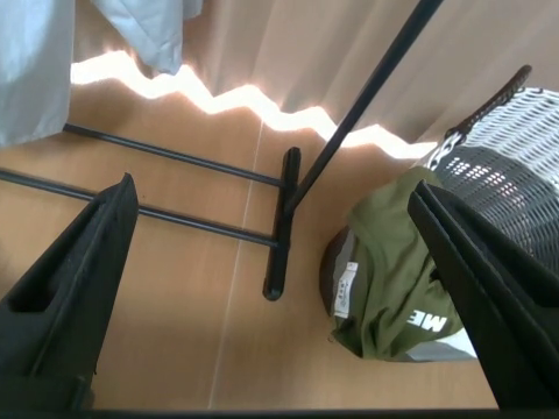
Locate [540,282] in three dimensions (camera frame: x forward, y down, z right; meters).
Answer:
(0.104, 0.019, 0.069)

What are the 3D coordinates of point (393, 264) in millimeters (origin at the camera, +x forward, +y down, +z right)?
(396, 57, 116)

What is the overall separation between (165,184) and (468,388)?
0.81m

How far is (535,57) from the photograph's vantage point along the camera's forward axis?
0.87 m

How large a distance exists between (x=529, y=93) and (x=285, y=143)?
1.723 ft

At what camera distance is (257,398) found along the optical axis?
70.7 centimetres

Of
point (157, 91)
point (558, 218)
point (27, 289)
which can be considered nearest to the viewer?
point (27, 289)

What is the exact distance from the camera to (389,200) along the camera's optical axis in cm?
40.5

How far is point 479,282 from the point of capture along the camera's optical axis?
0.366ft

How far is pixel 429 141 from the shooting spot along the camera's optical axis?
3.793 feet

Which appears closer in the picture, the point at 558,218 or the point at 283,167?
the point at 558,218

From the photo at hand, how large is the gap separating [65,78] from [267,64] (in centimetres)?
53.2

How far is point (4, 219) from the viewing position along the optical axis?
2.325 feet

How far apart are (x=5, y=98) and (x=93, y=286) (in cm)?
53.0

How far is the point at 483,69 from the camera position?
913 millimetres

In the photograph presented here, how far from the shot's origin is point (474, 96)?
99.1cm

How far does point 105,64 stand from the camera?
3.067ft

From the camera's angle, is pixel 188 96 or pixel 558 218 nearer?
pixel 558 218

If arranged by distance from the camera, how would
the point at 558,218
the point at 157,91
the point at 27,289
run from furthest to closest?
the point at 157,91 > the point at 558,218 > the point at 27,289

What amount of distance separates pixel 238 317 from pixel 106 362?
0.26 meters

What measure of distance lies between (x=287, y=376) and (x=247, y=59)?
0.74 meters

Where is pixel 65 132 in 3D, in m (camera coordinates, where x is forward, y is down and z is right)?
(0.828, -0.179, -0.492)
